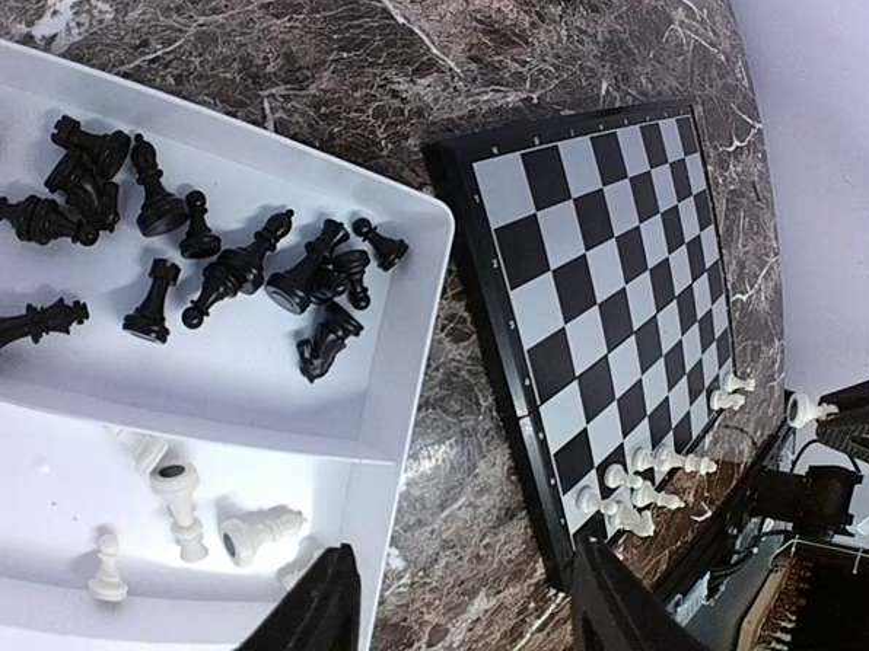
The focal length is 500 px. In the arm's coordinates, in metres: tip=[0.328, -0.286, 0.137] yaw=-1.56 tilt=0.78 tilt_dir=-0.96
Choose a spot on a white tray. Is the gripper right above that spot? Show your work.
White tray: at (225, 389)
Going straight down, the gripper lands at: (299, 460)
Offset right in the image ≈ -0.019 m
Offset up in the image ≈ 0.022 m
Image right, in the arm's axes = (cos(yaw), sin(yaw)) = (cos(-1.56), sin(-1.56)) = (0.011, -1.000)
Image up, in the arm's axes = (-sin(yaw), cos(yaw)) = (1.000, 0.011)
Move = offset right × image right + offset up × image up = -0.019 × (0.011, -1.000) + 0.022 × (1.000, 0.011) = (0.022, 0.019) m
Goal = tip + move = (0.328, -0.286) + (0.022, 0.019) = (0.350, -0.267) m
Length of the move = √(0.022² + 0.019²) = 0.029 m
Lined up (within 0.02 m)? 0.029 ≥ 0.02, so no
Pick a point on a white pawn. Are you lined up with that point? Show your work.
White pawn: at (172, 482)
Going straight down, the gripper lands at: (299, 460)
Offset right in the image ≈ -0.045 m
Offset up in the image ≈ -0.008 m
Image right, in the arm's axes = (cos(yaw), sin(yaw)) = (cos(-1.56), sin(-1.56)) = (0.011, -1.000)
Image up, in the arm's axes = (-sin(yaw), cos(yaw)) = (1.000, 0.011)
Move = offset right × image right + offset up × image up = -0.045 × (0.011, -1.000) + (-0.008) × (1.000, 0.011) = (-0.008, 0.045) m
Goal = tip + move = (0.328, -0.286) + (-0.008, 0.045) = (0.320, -0.241) m
Length of the move = √((-0.008)² + 0.045²) = 0.046 m
Lined up (within 0.02 m)? 0.046 ≥ 0.02, so no
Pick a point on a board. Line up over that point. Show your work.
Board: at (591, 258)
Going straight down, the gripper lands at: (299, 460)
Offset right in the image ≈ 0.178 m
Offset up in the image ≈ 0.076 m
Image right, in the arm's axes = (cos(yaw), sin(yaw)) = (cos(-1.56), sin(-1.56)) = (0.011, -1.000)
Image up, in the arm's axes = (-sin(yaw), cos(yaw)) = (1.000, 0.011)
Move = offset right × image right + offset up × image up = 0.178 × (0.011, -1.000) + 0.076 × (1.000, 0.011) = (0.078, -0.177) m
Goal = tip + move = (0.328, -0.286) + (0.078, -0.177) = (0.406, -0.463) m
Length of the move = √(0.078² + (-0.177)²) = 0.193 m
Already lined up (within 0.02 m)? 0.193 ≥ 0.02, so no
